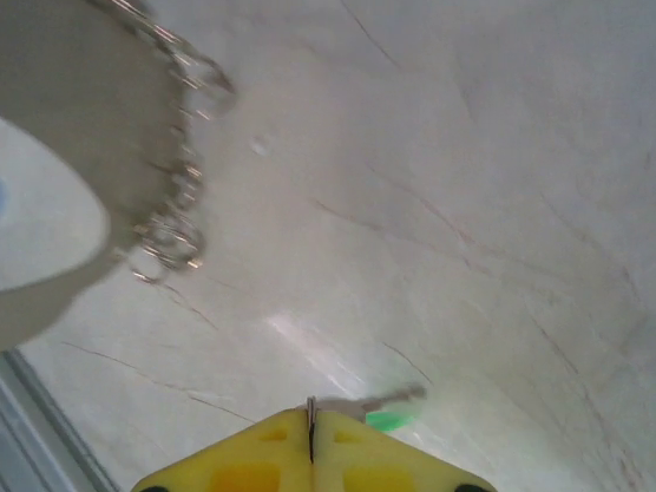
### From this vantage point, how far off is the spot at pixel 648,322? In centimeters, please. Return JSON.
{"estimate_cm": 11.4}

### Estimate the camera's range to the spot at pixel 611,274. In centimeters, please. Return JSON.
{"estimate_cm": 11.8}

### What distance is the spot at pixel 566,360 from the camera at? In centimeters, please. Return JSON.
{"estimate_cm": 12.1}

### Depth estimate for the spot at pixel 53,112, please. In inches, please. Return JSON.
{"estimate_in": 5.2}

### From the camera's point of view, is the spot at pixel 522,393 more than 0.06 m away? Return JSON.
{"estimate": true}

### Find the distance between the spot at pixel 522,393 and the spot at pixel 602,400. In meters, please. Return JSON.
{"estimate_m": 0.018}

